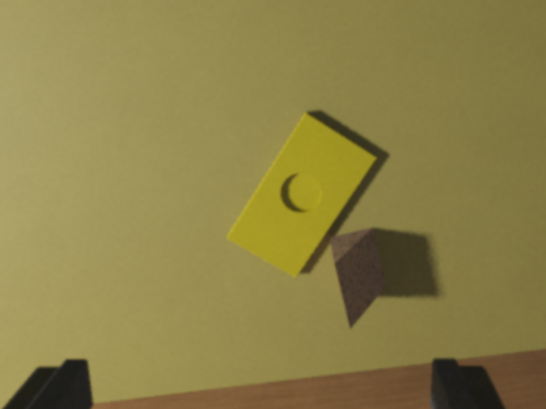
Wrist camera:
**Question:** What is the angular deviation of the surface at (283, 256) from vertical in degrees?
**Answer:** 90

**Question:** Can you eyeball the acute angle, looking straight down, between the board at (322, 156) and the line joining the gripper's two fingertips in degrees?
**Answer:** 57

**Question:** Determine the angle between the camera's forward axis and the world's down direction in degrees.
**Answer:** 17

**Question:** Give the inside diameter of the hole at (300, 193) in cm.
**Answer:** 3.7

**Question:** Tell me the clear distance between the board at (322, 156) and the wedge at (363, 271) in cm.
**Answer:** 0.7

